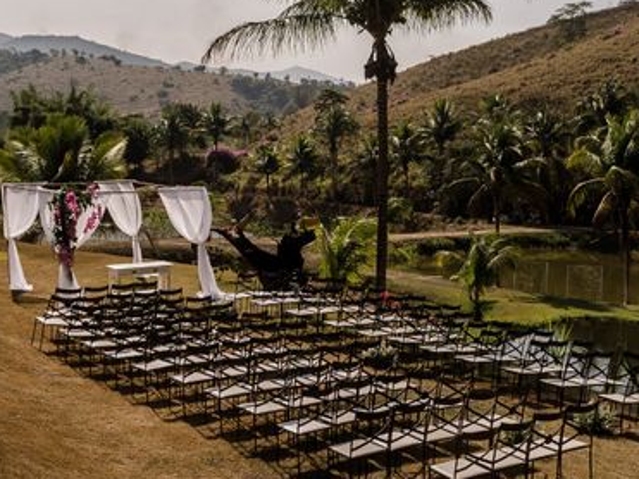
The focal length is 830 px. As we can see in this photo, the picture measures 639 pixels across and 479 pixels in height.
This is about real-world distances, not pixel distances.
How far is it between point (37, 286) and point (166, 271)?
3.51m

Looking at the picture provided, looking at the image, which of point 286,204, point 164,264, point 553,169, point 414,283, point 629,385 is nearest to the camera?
point 629,385

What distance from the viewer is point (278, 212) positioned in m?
60.6

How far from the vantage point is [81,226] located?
22.8 metres

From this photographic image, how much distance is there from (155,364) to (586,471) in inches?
265

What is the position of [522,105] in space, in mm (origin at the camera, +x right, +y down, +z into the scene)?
(16133, -10598, 64458)

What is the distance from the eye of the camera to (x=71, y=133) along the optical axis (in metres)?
31.1

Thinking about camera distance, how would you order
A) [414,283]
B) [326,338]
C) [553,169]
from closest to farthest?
[326,338] < [414,283] < [553,169]

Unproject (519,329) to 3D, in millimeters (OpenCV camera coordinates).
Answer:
(4178, 1890, 17128)

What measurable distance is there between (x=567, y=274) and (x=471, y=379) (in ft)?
71.3

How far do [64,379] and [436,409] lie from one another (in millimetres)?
6522

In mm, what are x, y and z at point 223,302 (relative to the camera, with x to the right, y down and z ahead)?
(-2325, 1519, 20436)

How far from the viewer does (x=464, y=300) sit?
2436 centimetres

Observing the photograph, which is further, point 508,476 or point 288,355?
point 288,355

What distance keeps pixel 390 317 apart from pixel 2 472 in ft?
34.6

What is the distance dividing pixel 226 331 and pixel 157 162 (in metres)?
65.5

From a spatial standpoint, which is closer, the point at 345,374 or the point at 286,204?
the point at 345,374

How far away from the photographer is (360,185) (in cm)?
5772

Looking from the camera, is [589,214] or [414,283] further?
[589,214]

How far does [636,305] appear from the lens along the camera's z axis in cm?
2694

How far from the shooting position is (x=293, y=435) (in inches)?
446

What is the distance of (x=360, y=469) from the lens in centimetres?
1004

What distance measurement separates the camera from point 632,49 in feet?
227
